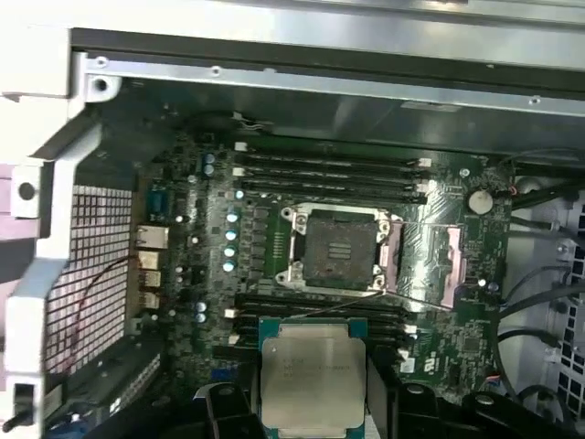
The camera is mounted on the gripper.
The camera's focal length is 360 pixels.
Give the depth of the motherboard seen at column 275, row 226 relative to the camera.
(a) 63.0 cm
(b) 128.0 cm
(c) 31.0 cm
(c) 31.0 cm
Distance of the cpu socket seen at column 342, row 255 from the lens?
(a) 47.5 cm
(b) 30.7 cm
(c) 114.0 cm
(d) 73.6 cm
(b) 30.7 cm
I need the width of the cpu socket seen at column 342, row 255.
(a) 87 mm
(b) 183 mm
(a) 87 mm
